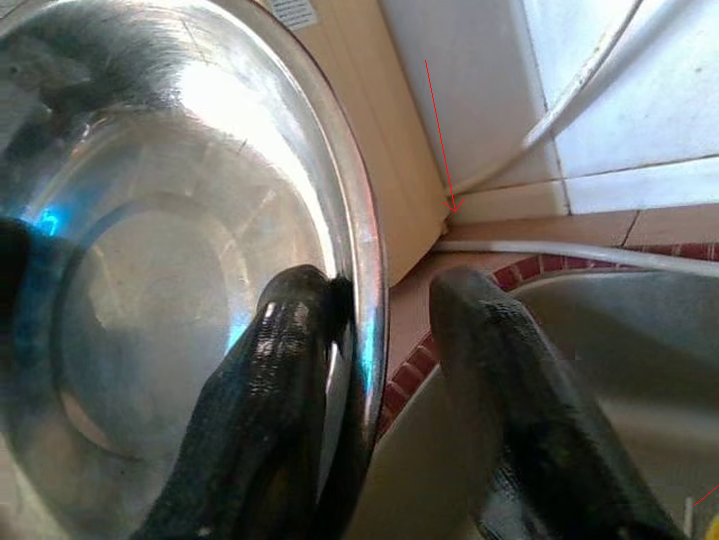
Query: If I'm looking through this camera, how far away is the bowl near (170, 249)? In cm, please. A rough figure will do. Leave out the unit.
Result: 14
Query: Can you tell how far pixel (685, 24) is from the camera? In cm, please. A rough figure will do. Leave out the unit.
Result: 31
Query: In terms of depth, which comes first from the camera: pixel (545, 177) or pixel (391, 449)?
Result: pixel (391, 449)
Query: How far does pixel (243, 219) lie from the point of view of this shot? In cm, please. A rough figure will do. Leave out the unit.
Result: 13
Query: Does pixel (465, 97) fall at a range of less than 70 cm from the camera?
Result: Yes
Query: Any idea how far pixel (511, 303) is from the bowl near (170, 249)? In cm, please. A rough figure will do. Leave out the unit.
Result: 11
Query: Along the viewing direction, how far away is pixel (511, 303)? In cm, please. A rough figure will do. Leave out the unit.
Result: 8
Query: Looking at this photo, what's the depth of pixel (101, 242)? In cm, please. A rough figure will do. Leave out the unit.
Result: 15
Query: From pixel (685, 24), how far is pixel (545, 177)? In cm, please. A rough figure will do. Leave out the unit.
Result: 15
